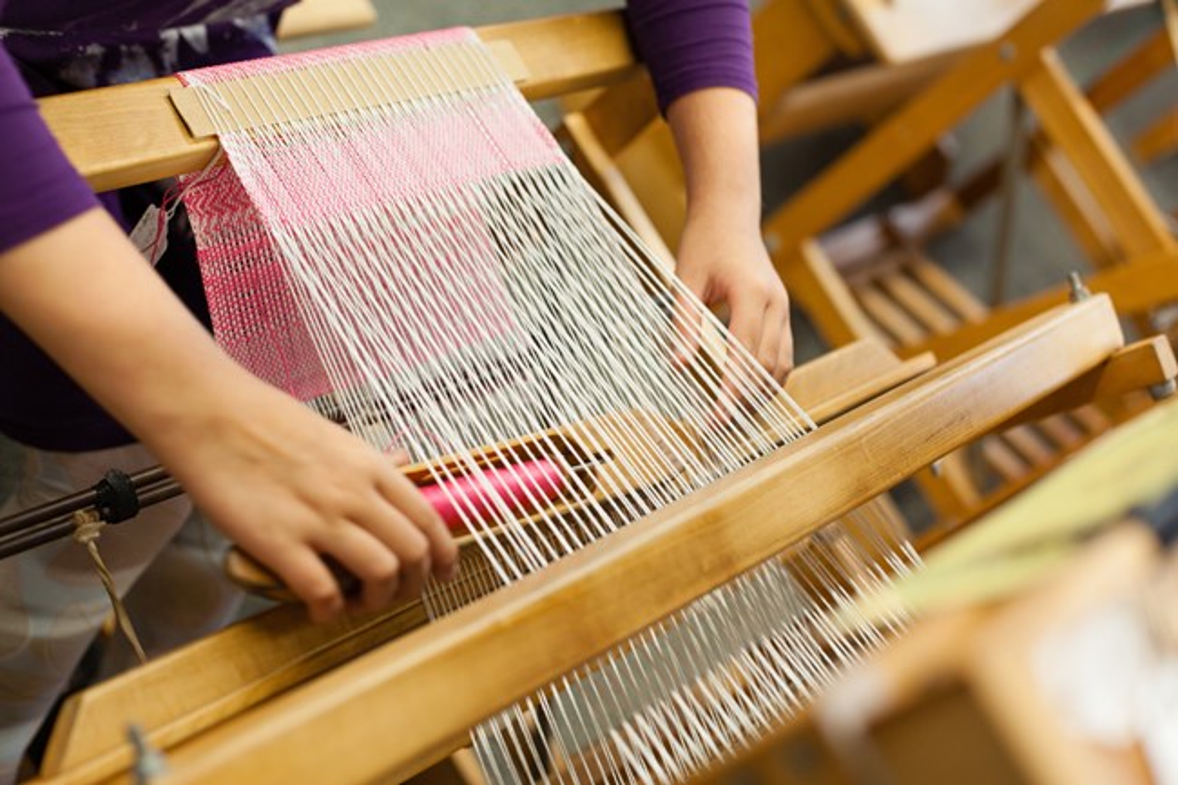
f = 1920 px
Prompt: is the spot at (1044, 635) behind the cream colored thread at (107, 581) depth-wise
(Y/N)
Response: N

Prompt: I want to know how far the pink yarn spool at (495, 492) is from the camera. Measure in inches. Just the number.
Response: 44.7

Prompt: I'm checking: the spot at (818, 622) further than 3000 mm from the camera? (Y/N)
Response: N

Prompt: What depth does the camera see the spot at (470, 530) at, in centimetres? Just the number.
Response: 111.0

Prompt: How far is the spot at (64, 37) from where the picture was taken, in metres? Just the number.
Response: 1.348

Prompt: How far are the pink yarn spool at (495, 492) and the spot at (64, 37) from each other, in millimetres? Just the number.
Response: 489

